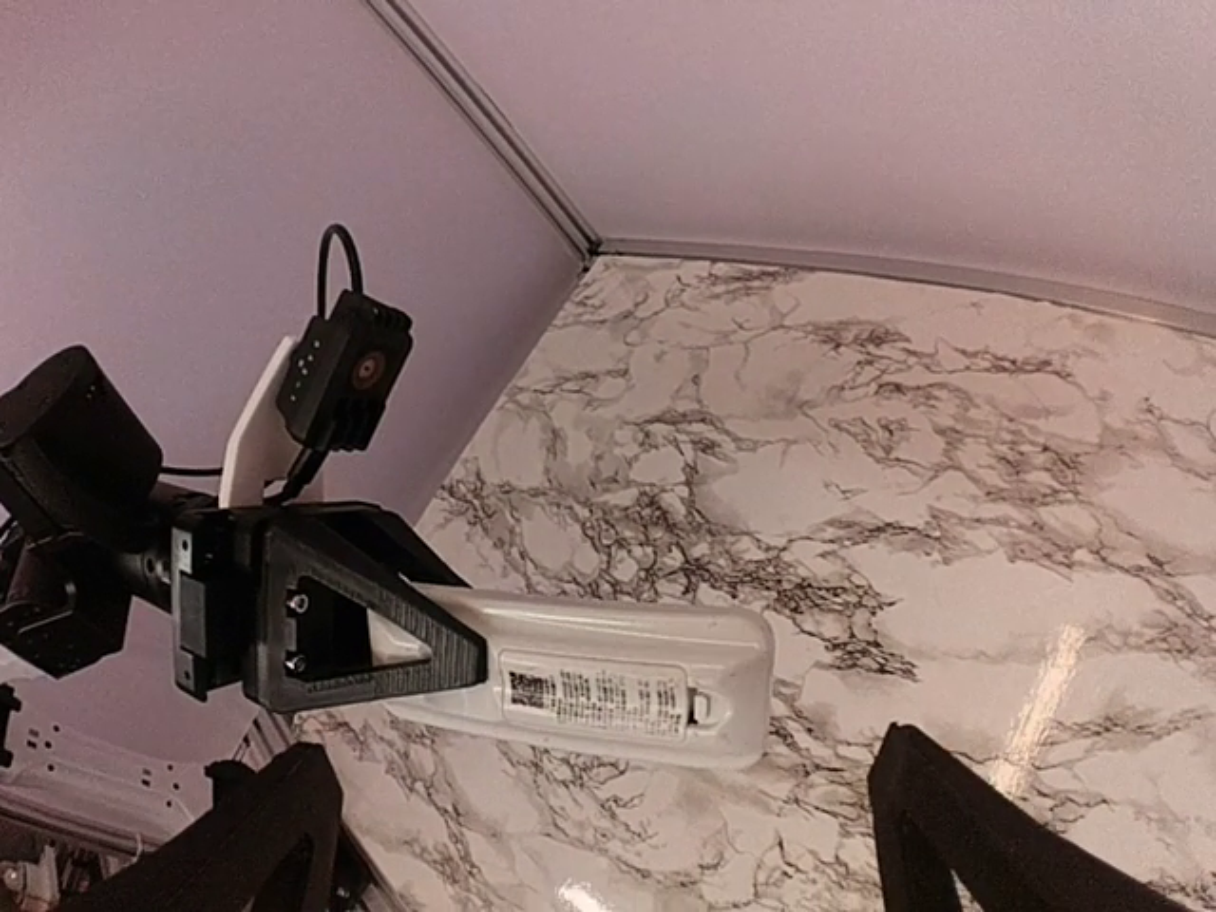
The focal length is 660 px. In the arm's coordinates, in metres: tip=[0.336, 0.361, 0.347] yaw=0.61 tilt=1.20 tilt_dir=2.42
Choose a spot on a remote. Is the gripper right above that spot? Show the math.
Remote: pixel (627, 681)
Spot straight below the gripper: (893, 831)
Error right in the picture ≈ -0.029 m
Error up in the picture ≈ 0.040 m
Picture right, in the arm's axes = (cos(yaw), sin(yaw)) = (cos(0.61), sin(0.61)) = (0.820, 0.573)
Picture up, in the arm's axes = (-sin(yaw), cos(yaw)) = (-0.573, 0.820)
Move = error right × picture right + error up × picture up = -0.029 × (0.820, 0.573) + 0.040 × (-0.573, 0.820) = (-0.047, 0.016) m
Goal = tip + move = (0.336, 0.361) + (-0.047, 0.016) = (0.289, 0.377) m
Distance to move = √((-0.047)² + 0.016²) = 0.050 m
Lined up (within 0.02 m)? 0.050 ≥ 0.02, so no
